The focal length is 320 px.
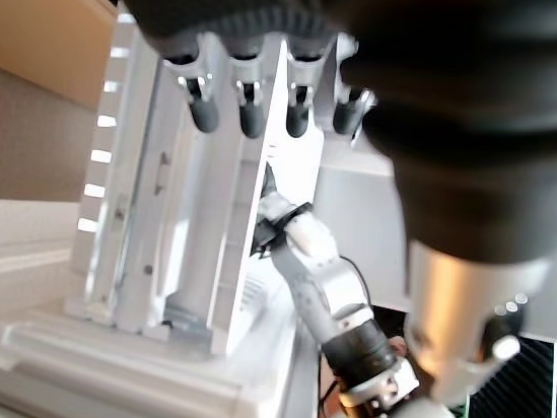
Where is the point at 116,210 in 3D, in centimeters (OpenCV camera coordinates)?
(-11.2, 0.1, 22.1)

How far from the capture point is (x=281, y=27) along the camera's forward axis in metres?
0.074

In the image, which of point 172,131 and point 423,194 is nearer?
point 423,194

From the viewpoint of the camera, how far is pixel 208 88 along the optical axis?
5.58 inches

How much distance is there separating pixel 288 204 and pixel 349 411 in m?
0.194

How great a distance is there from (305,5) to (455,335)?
9.0 centimetres

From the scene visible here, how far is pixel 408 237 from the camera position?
0.080 meters

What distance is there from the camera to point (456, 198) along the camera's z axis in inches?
2.44

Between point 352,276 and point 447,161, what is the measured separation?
23.8 centimetres

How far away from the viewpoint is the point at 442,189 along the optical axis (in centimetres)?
6.2

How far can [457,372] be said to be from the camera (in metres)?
0.101

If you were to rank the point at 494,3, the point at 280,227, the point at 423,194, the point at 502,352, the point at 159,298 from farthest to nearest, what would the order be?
the point at 280,227, the point at 159,298, the point at 502,352, the point at 423,194, the point at 494,3

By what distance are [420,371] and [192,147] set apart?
0.182m

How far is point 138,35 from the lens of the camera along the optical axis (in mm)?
230

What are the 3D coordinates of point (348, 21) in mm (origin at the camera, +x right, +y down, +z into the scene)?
(13, -34, 59)

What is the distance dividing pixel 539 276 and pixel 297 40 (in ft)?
0.303

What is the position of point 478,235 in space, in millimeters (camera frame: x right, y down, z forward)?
(41, 5, 64)

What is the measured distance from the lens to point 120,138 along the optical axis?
22.7cm

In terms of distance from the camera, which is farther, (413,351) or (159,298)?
(159,298)

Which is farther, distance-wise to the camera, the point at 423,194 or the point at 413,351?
the point at 413,351

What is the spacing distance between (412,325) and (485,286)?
34 millimetres

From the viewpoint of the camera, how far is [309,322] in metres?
0.268

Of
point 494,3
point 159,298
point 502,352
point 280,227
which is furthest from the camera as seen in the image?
point 280,227
